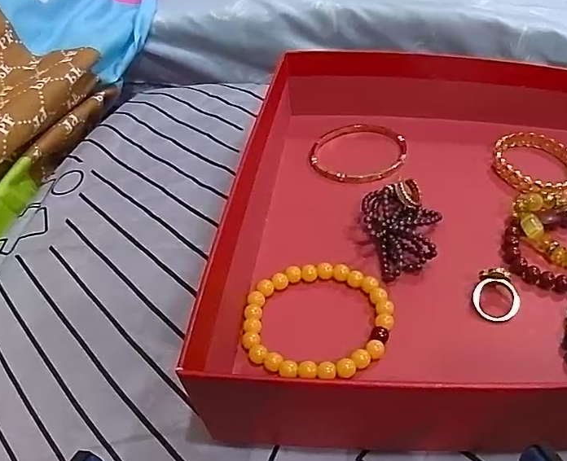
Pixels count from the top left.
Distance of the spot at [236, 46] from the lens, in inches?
17.7
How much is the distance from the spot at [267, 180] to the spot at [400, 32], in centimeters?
24.3
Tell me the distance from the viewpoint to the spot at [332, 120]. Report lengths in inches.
13.0
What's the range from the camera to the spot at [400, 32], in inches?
16.4
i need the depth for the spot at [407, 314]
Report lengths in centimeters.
20.7
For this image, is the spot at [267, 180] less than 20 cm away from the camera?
no
